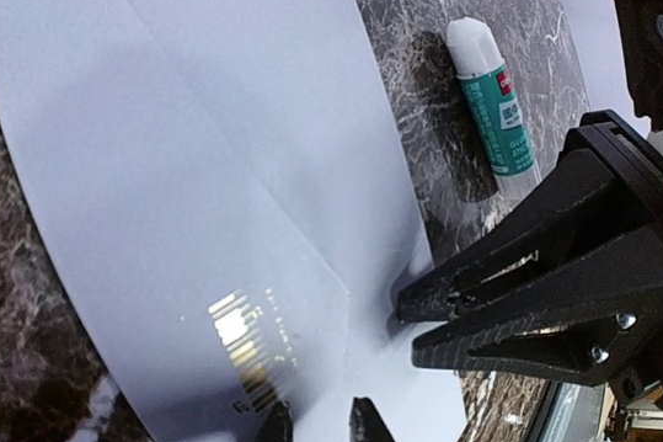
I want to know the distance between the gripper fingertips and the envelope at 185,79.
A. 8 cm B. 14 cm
A

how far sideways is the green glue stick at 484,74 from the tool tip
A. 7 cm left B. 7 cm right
B

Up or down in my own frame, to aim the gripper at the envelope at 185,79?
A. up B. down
A

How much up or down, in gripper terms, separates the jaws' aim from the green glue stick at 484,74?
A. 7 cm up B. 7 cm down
A

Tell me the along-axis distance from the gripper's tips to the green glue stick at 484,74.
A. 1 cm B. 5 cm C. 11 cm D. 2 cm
C

